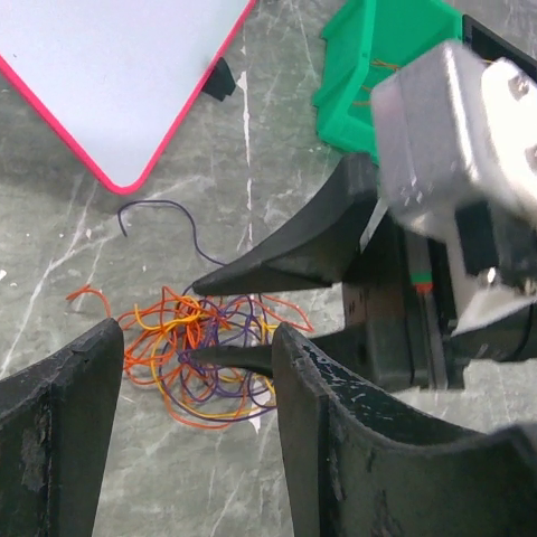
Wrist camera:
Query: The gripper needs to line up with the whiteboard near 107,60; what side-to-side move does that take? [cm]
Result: 7.0 centimeters to the left.
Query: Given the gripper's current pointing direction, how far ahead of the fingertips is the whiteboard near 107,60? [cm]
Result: 23.5 centimeters.
